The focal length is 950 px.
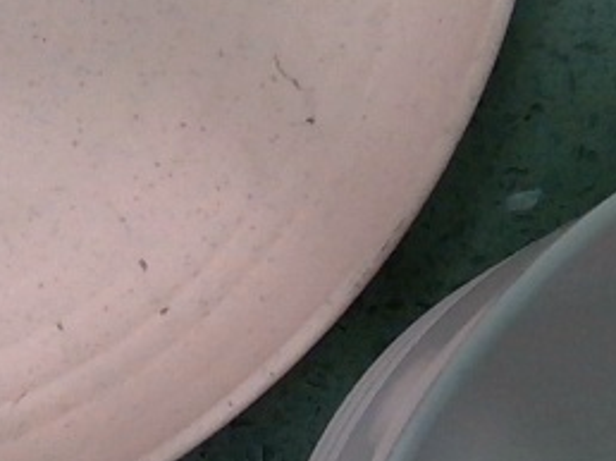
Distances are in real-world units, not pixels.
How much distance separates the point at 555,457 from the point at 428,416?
68 mm

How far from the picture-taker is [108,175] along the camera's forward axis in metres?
0.158

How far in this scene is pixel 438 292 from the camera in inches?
6.27

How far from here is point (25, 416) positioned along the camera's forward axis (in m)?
0.143

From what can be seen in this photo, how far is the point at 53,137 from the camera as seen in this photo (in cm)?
16.0

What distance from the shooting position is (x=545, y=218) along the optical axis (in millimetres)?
163

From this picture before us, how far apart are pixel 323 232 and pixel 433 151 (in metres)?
0.021

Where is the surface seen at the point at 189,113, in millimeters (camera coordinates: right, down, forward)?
(-20, -19, 160)

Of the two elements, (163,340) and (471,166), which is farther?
(471,166)

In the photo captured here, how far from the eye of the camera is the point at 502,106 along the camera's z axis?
17.0cm

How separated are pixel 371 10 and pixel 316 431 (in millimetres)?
68

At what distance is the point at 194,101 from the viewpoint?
161 millimetres

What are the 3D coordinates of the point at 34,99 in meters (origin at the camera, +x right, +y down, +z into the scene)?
(-0.046, -0.022, 0.162)

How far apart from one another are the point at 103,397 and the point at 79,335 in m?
0.013

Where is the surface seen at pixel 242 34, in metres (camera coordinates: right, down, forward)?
(-0.011, -0.032, 0.164)

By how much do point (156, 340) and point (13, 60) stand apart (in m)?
0.056

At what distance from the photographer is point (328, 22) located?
6.42 inches

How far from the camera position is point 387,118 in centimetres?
15.0

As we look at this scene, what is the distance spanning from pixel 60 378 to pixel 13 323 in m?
0.014
